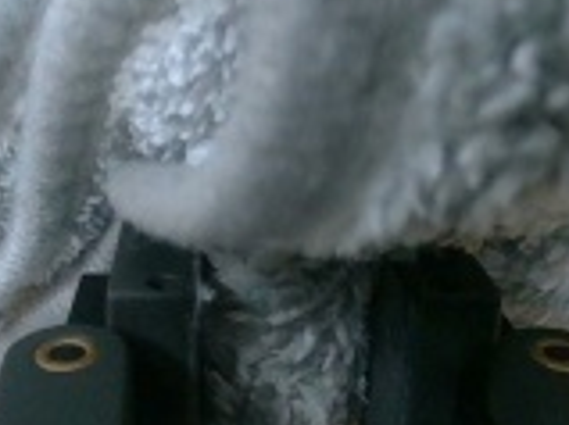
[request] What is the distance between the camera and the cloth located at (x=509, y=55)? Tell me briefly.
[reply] Roughly 2.7 inches.
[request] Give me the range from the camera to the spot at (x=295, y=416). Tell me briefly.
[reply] Around 3.4 inches.
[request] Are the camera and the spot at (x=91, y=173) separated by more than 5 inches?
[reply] no
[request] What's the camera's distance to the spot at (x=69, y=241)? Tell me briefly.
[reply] The spot at (x=69, y=241) sits about 3.9 inches away.
